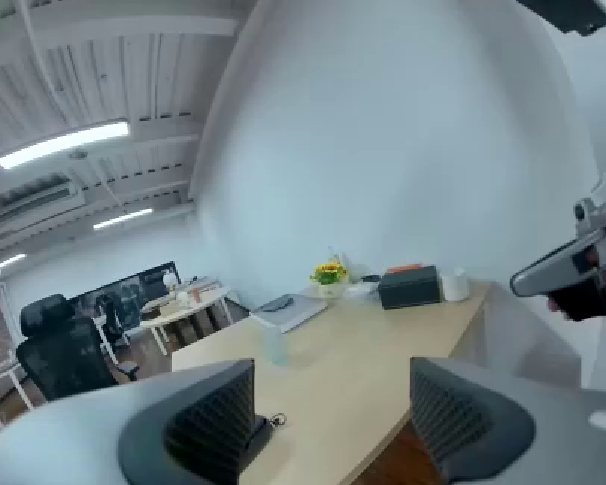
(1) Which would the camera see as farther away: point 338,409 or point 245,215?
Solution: Point 245,215
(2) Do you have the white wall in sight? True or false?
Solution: True
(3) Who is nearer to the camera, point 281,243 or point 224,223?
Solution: Point 281,243
